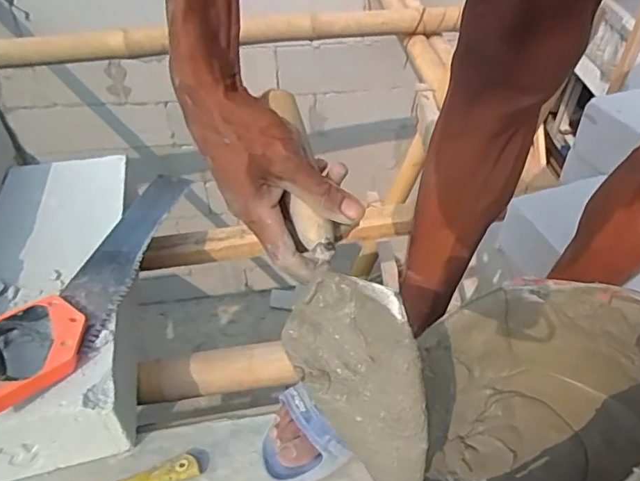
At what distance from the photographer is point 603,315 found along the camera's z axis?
405mm

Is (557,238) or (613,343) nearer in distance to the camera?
(613,343)

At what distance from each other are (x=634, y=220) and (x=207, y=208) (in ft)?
7.12

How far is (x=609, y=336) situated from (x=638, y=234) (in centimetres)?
11.6

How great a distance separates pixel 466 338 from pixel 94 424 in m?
0.41

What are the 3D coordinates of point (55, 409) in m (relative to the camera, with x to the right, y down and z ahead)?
(-0.272, 0.178, 0.563)

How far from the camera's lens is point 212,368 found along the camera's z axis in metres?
0.72

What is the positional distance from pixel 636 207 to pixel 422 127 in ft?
2.68

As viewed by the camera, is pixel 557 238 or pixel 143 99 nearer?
pixel 557 238

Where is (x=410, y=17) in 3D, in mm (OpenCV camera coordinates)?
(268, -634, 1551)

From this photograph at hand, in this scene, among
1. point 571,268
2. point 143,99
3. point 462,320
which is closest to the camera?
point 462,320

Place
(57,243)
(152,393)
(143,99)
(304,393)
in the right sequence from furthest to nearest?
1. (143,99)
2. (57,243)
3. (152,393)
4. (304,393)

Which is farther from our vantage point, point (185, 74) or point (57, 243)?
point (57, 243)

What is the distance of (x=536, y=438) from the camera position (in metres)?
0.44

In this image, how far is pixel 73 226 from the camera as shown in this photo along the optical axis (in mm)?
868

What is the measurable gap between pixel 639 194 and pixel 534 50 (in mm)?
176

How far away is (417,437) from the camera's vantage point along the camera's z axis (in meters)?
0.34

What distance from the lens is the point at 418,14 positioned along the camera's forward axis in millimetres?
1551

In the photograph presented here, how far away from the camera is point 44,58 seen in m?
1.47

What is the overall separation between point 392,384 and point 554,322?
0.655 feet

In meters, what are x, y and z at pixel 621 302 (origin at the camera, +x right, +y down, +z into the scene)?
(0.237, 0.049, 0.387)

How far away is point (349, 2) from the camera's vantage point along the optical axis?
2.01m

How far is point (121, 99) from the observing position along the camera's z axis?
2.09m
